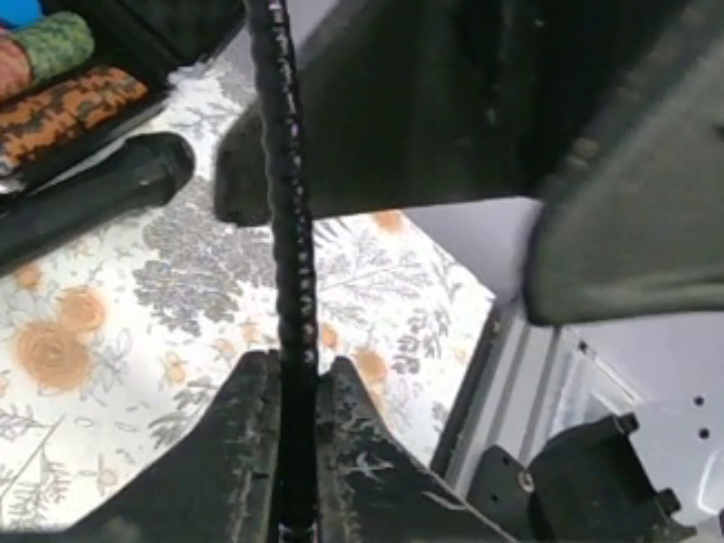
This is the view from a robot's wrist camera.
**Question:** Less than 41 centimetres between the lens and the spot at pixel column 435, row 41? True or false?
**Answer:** True

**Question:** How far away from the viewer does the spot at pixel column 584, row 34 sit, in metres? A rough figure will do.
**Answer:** Looks like 0.18 metres.

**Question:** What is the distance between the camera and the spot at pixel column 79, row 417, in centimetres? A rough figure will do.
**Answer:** Its depth is about 51 centimetres.

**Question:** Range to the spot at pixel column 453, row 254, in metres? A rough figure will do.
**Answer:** It's roughly 0.87 metres from the lens.

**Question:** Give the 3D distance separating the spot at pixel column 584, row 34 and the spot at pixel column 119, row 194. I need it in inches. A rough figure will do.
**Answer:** About 18 inches.

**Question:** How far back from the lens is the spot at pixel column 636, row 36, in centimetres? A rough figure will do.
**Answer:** The depth is 18 centimetres.

